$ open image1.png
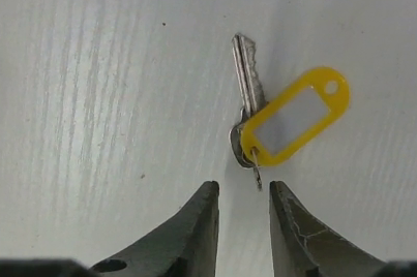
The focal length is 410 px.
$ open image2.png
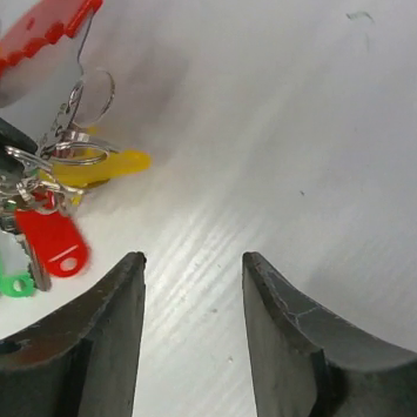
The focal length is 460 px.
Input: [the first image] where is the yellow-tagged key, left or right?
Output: right
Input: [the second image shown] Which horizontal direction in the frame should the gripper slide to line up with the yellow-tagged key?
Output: left
